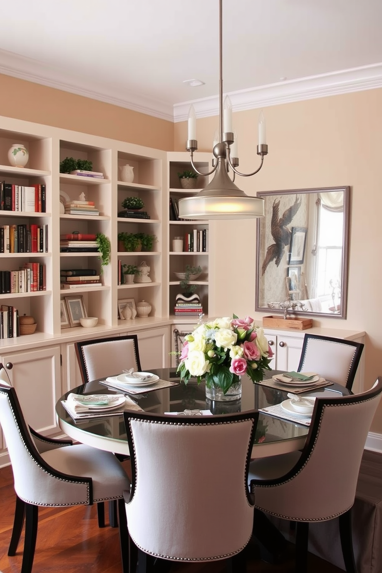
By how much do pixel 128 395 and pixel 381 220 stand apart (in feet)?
7.95

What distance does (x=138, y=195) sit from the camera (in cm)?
486

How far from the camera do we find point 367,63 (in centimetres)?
379

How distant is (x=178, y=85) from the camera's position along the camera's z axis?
4301 millimetres

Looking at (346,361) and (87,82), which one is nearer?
(346,361)

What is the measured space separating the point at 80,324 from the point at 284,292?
1.75m

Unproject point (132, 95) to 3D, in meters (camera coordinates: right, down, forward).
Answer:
(-0.51, -1.67, 4.54)

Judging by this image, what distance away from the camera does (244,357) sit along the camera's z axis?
7.86 ft

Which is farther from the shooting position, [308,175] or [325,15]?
[308,175]

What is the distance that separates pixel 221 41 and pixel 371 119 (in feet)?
6.25

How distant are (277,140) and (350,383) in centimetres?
227

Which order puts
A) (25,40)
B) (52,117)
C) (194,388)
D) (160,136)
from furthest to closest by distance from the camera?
(160,136) > (52,117) > (25,40) > (194,388)

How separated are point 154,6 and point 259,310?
2605 millimetres

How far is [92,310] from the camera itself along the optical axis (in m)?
4.50

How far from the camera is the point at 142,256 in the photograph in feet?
16.0

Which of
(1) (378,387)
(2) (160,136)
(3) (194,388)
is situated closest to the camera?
(1) (378,387)

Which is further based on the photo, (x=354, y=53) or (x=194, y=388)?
(x=354, y=53)

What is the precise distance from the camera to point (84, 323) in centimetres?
421

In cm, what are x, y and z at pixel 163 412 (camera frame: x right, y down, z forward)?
(-13, 58, 238)

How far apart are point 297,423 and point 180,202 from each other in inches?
44.4

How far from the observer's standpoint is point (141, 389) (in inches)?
107

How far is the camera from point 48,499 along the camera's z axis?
224 centimetres

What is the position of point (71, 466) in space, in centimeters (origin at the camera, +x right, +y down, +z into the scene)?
(-55, 83, 239)
